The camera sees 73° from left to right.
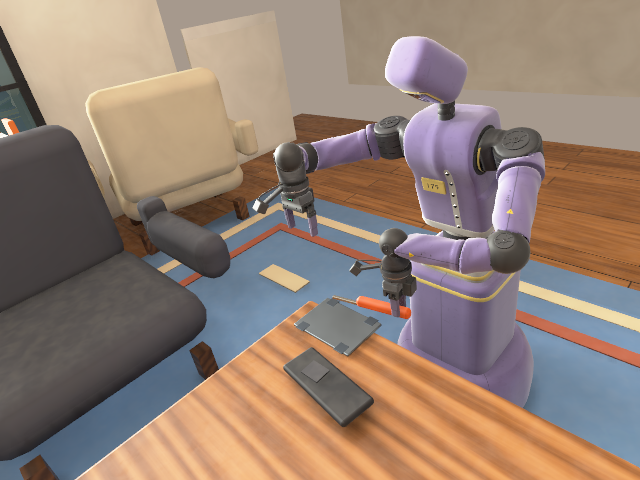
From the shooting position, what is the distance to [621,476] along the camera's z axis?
2.465ft

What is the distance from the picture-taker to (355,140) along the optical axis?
1.126 m

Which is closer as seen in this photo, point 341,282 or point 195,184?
point 341,282

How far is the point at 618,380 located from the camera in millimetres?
1433

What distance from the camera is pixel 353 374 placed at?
1.027 m

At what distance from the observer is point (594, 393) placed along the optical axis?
1.405 meters

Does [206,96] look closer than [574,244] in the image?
No

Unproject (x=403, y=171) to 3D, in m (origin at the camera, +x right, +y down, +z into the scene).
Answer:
(0.612, -0.502, 3.194)

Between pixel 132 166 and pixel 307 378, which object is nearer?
pixel 307 378

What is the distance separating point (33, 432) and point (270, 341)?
707 millimetres

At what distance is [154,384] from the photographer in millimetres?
1713

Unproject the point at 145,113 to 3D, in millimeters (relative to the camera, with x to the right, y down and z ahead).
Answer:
(-894, -648, 2232)

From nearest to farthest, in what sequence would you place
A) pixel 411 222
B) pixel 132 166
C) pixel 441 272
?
pixel 441 272, pixel 132 166, pixel 411 222

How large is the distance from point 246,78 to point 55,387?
298.6 cm

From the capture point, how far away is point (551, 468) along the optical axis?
2.557 feet

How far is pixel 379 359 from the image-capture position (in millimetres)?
1055

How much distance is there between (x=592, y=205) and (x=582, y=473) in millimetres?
2051

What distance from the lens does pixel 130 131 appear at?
7.308 ft

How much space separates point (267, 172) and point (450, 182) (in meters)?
2.681

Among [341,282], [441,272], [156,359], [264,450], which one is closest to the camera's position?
[264,450]

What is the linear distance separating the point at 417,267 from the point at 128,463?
2.814ft

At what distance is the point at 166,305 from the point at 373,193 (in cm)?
179.8

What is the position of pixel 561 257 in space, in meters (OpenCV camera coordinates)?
(1.142, 0.083, 2.061)
